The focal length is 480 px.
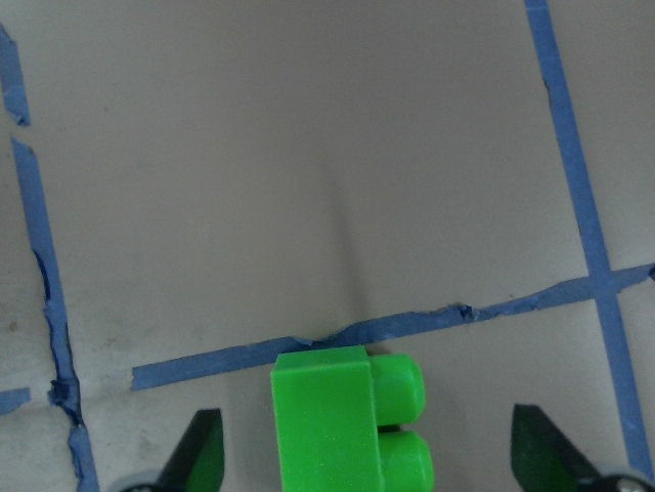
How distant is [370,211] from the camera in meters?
0.21

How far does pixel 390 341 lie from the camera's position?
20.9 cm

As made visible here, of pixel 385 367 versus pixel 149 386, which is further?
pixel 149 386

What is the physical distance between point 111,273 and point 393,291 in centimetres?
12.5

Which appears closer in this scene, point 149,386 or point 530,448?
point 530,448

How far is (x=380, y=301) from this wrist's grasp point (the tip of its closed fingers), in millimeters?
61

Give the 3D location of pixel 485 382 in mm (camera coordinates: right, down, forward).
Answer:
(68, 60, 209)

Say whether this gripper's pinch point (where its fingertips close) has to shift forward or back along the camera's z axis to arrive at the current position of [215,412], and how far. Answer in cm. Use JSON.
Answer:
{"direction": "back", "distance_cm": 1.9}

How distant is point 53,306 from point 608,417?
25.0cm

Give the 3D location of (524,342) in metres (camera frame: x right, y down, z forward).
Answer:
(0.086, 0.042, 0.209)

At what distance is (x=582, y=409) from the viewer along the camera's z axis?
0.21m

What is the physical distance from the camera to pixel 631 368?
20.9 centimetres

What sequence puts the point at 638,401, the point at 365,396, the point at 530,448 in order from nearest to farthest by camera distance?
the point at 530,448 < the point at 365,396 < the point at 638,401

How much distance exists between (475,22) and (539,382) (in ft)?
0.53

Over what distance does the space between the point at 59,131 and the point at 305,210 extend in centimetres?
11.6

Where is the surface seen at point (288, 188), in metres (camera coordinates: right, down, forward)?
(-0.018, -0.026, 0.211)

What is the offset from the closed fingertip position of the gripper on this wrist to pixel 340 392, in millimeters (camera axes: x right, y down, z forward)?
(-8, -4, 16)

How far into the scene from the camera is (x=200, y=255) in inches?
8.30

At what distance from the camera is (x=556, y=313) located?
209 millimetres

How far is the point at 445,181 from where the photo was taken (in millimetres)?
211

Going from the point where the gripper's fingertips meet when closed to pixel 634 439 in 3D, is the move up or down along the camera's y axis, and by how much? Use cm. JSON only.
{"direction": "down", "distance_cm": 2.7}

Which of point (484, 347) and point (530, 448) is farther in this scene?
point (484, 347)

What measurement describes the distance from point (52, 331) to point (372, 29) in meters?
0.20

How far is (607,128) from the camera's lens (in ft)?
0.69

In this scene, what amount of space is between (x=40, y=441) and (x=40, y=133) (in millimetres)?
137

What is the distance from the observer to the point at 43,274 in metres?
0.21

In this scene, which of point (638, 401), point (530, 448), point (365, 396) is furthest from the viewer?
point (638, 401)
